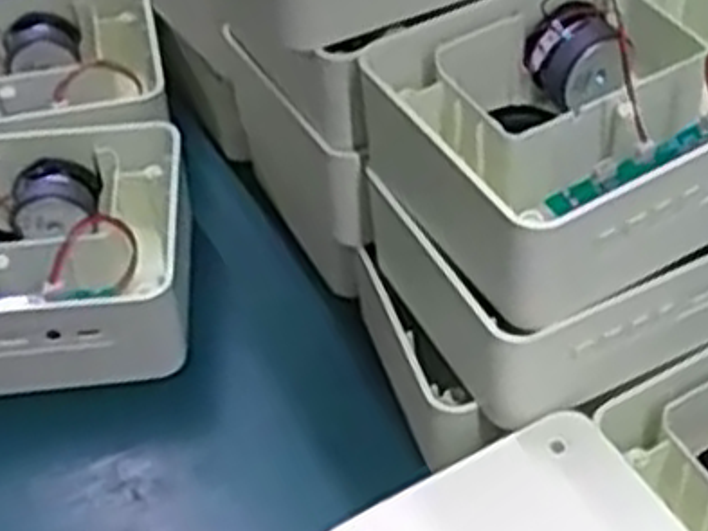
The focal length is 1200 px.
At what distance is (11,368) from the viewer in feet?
1.56

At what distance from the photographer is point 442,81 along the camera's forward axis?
1.308 ft

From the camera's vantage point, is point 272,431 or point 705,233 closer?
point 705,233

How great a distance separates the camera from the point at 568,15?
420mm

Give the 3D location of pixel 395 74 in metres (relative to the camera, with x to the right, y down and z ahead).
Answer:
(0.014, -0.065, 0.402)

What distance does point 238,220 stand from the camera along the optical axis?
55.8 centimetres

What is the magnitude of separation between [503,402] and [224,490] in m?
0.13

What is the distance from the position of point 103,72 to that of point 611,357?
291 millimetres

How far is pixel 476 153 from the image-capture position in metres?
0.41

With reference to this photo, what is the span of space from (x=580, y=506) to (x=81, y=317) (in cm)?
19.9

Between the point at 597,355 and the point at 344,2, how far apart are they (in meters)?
0.14

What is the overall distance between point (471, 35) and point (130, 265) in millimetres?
172

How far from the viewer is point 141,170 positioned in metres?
0.52

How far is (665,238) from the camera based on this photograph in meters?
0.38

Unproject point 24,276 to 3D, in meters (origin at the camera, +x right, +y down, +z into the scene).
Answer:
(-0.131, 0.004, 0.497)

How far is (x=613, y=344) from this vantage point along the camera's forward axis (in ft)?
1.29

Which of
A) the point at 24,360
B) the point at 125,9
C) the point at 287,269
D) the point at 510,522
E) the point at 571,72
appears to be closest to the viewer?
the point at 510,522

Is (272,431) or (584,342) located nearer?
(584,342)

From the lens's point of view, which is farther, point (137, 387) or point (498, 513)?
point (137, 387)

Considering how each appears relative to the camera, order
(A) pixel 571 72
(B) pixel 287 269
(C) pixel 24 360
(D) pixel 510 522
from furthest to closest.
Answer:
(B) pixel 287 269
(C) pixel 24 360
(A) pixel 571 72
(D) pixel 510 522

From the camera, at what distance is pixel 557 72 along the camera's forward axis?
0.42 m

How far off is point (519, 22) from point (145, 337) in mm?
186

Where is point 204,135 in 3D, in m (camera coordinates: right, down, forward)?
(-0.069, -0.061, 0.564)
